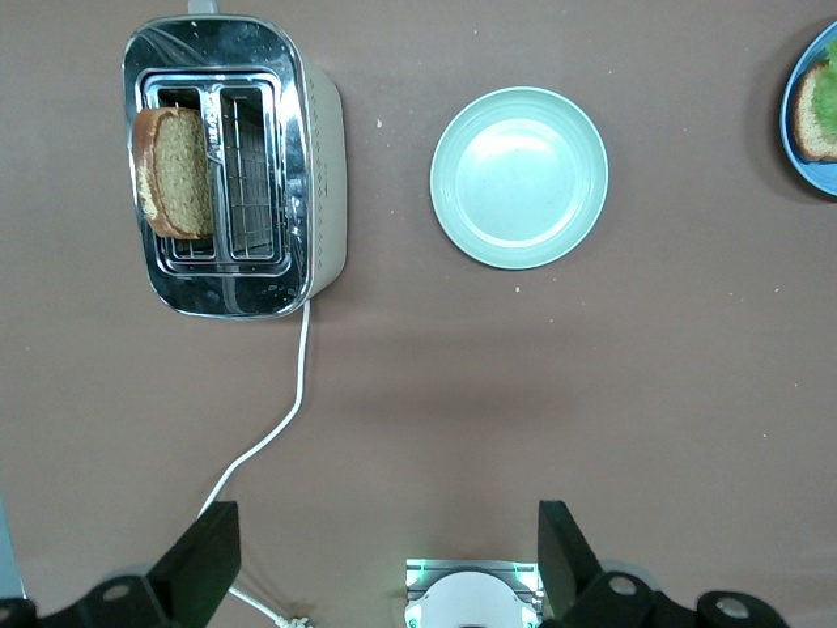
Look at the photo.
How far forward, along the gripper's axis, is the slice seen at column 170, row 144 from the tips of the jaws? I need it in centimeters. Spell it out.
Answer:
twenty-five centimetres
In the gripper's own frame, what is the left/right and up/down move toward the slice seen at column 170, row 144? I need it in centimeters. Spell it out.
Answer:
nineteen centimetres to the left; eighteen centimetres up
